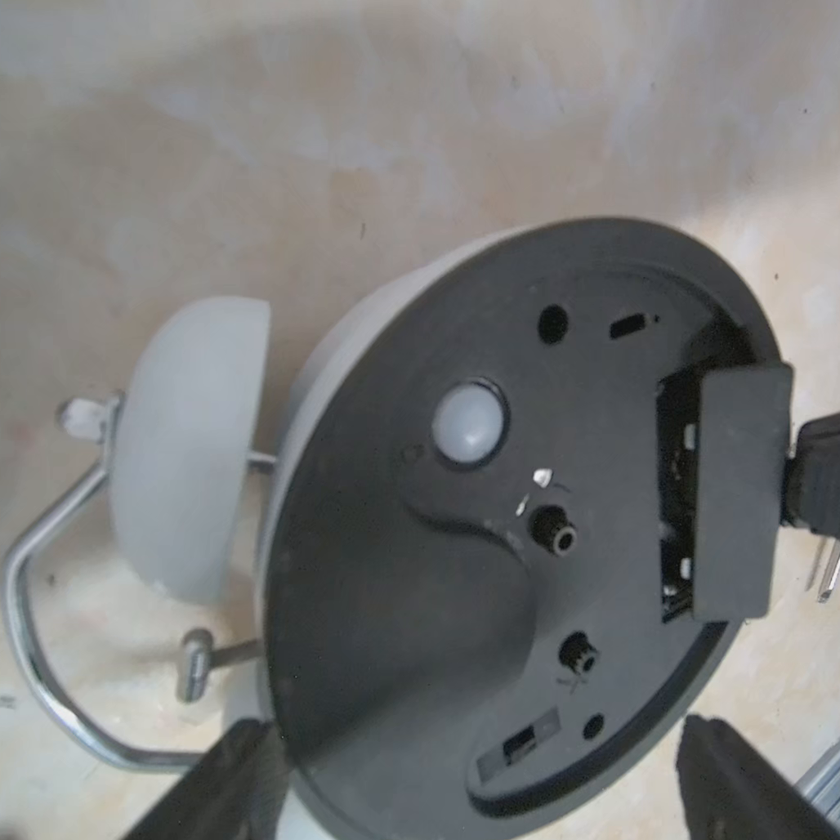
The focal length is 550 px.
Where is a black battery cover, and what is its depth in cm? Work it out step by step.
Position in the image: (735, 491)
Edge pixels: (734, 621), (745, 366)
Apparent size = sqrt((745 - 734)^2 + (621 - 366)^2) = 255 px
Real size ≈ 4.8 cm
Depth = focal length * real size / apparent size = 550 * 4.8 / 255 = 10.4 cm
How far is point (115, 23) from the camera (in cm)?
9.1
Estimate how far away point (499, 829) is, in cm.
10.1
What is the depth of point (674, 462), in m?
0.101
